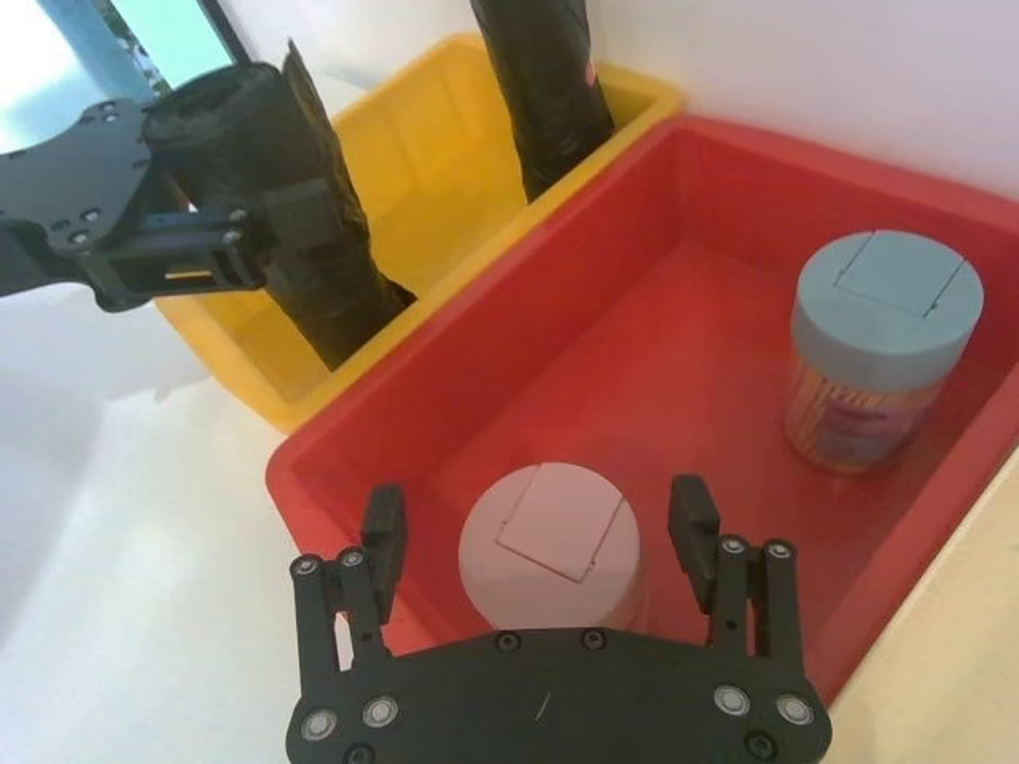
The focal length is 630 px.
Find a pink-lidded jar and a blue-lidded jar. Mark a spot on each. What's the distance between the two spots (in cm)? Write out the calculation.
Pink-lidded jar: at (550, 573), depth: about 16.8 cm
Blue-lidded jar: at (881, 343), depth: about 17.5 cm
Difference in the image plane: about 11.3 cm
Depth difference = 17.5 - 16.8 = 0.7 cm
Straight-line distance = sqrt(difference in the image plane^2 + depth difference^2) = sqrt(11.3^2 + 0.7^2) = 11.3 cm
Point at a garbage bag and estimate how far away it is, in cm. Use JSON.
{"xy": [325, 265], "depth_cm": 23.2}
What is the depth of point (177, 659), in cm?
27.3
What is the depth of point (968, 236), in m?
0.214
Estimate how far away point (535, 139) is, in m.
0.297
